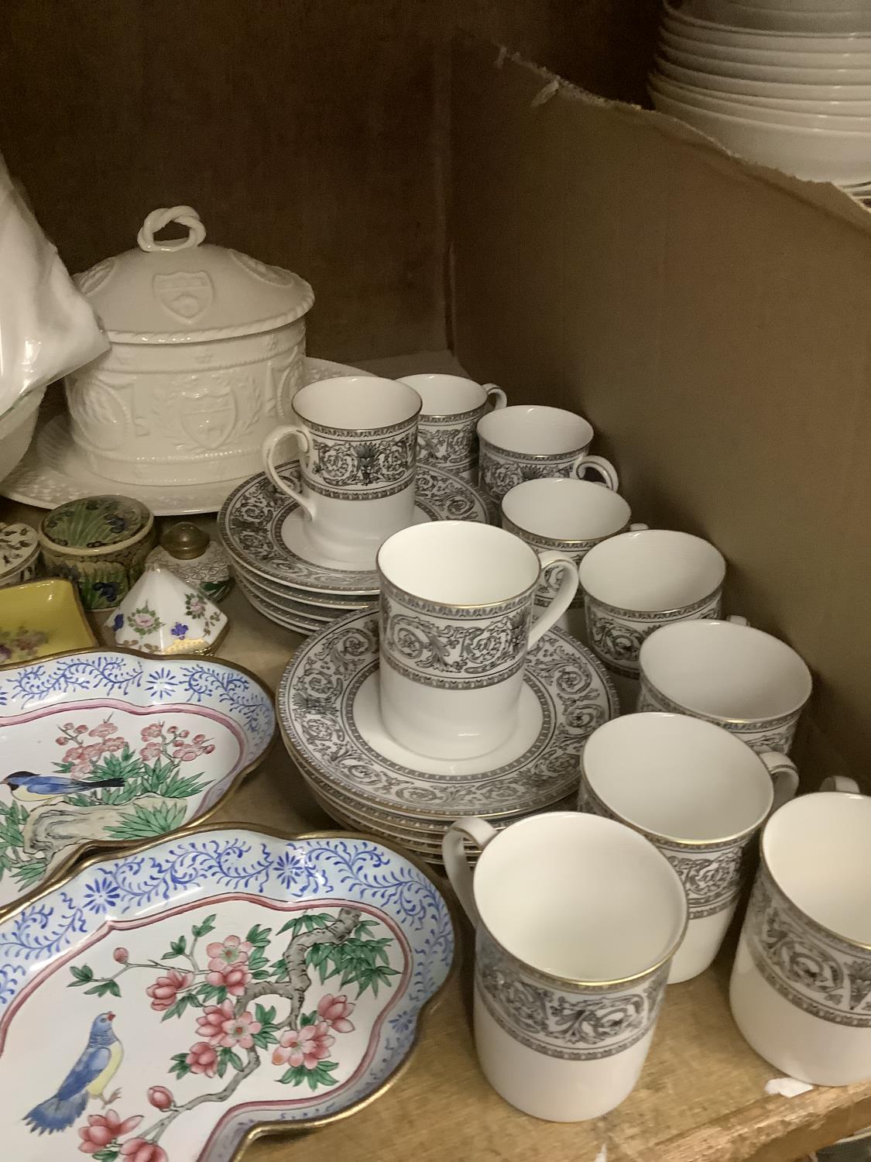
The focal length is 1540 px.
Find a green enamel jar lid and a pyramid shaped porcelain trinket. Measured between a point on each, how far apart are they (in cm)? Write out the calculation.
Green enamel jar lid: pixel (95, 525), depth: about 81.9 cm
Pyramid shaped porcelain trinket: pixel (166, 617), depth: about 78.1 cm
Offset across the image: about 6.5 cm
Depth offset = 81.9 - 78.1 = 3.8 cm
Distance = sqrt(offset across the image^2 + depth offset^2) = sqrt(6.5^2 + 3.8^2) = 7.5 cm
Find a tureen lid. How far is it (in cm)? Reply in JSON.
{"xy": [190, 287], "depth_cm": 84.5}
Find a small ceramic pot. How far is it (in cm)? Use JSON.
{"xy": [97, 546], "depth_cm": 80.7}
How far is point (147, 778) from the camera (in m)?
0.737
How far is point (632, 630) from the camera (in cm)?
72.7
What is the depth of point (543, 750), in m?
0.697
